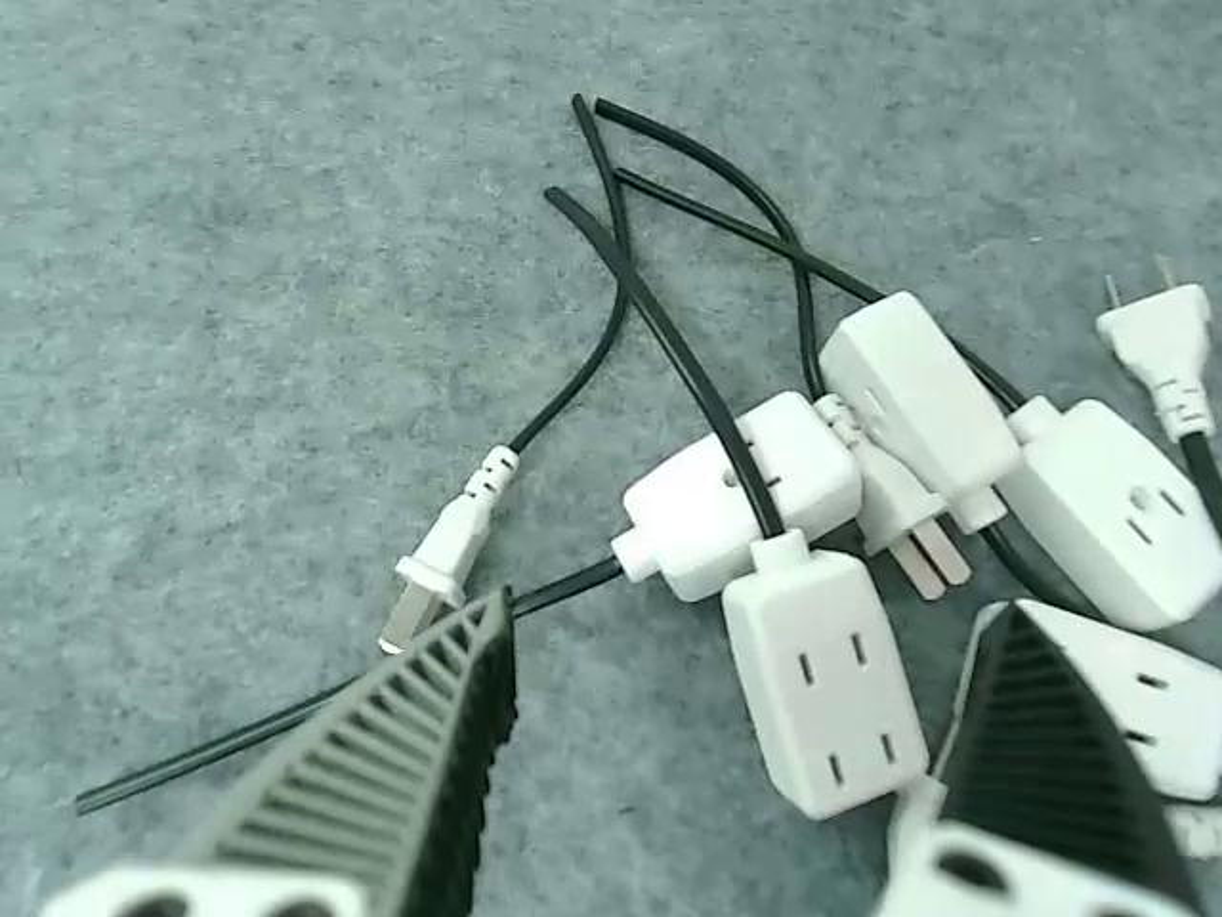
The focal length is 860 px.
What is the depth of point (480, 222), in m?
0.218
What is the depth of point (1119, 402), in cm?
19.9
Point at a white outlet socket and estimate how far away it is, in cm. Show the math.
Location: (825, 688)
Edges: (787, 565), (861, 802)
Span in pixels = √((861 - 787)² + (802 - 565)²) = 248 px
Actual span ≈ 4.4 cm
Distance = focal length · actual span / span in pixels = 860 · 4.4 / 248 = 15.3 cm
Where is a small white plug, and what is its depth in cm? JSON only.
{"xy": [1161, 339], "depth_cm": 19.1}
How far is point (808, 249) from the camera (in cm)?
21.3
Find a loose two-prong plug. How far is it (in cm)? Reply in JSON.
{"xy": [442, 558], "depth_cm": 18.0}
